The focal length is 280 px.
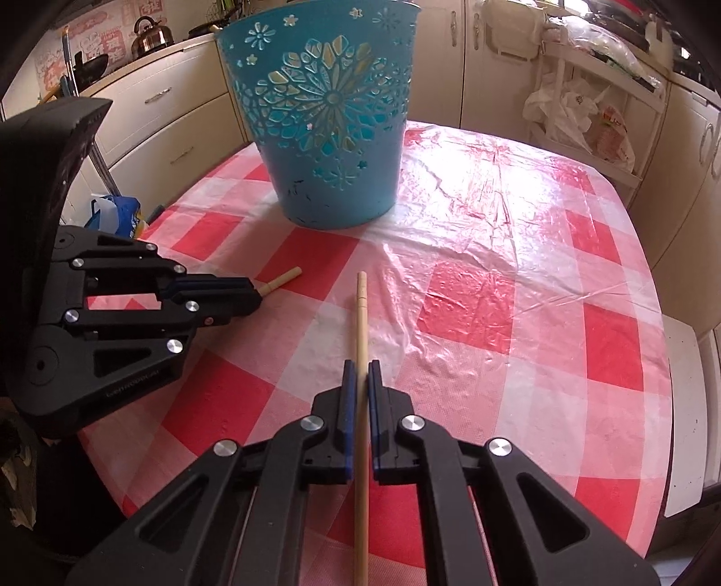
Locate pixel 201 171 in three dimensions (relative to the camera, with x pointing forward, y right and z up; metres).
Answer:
(1.093, -0.797, 0.647)

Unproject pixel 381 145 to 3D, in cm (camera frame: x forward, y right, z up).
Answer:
(15.5, 1.2, 9.8)

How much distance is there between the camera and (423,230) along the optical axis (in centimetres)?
19.4

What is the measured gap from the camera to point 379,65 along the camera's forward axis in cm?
10.8

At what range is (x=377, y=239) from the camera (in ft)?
0.628

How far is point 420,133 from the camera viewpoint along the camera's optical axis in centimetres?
30.0

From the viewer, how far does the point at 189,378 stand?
13.7 cm

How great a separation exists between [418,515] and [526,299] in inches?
5.36

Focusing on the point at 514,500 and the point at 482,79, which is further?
the point at 482,79

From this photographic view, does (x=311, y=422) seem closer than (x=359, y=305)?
Yes

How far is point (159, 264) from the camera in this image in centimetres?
12.2

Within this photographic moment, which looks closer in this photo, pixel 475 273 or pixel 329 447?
pixel 329 447

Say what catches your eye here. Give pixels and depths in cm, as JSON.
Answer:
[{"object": "teal basket", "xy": [325, 135], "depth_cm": 13.6}, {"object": "checked tablecloth", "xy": [495, 293], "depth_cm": 15.7}]

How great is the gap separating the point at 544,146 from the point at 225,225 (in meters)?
0.771

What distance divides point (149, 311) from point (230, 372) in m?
0.060

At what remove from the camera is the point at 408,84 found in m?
0.134

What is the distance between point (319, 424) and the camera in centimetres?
7.7

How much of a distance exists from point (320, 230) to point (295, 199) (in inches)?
1.22
